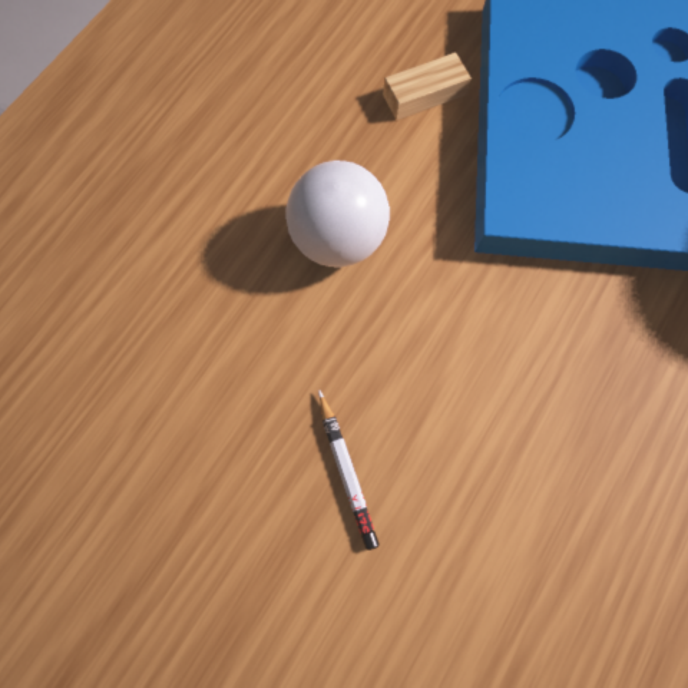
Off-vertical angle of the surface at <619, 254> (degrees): 1 degree
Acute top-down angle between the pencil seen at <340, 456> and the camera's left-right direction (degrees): 71 degrees
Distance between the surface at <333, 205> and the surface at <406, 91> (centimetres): 11.9 cm
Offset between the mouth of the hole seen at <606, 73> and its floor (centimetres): 1.4 cm
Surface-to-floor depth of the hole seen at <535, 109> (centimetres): 0.4 cm
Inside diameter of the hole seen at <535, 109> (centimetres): 4.7 cm
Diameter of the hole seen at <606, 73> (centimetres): 3.7 cm
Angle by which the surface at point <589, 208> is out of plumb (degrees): 90 degrees
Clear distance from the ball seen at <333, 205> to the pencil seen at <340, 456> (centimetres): 6.9 cm
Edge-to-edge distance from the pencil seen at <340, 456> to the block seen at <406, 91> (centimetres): 18.3 cm
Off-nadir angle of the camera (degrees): 16 degrees
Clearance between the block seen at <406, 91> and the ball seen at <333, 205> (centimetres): 6.5 cm
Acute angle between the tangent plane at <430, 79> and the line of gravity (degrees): 90 degrees
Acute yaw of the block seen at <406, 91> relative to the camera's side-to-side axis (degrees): 23 degrees
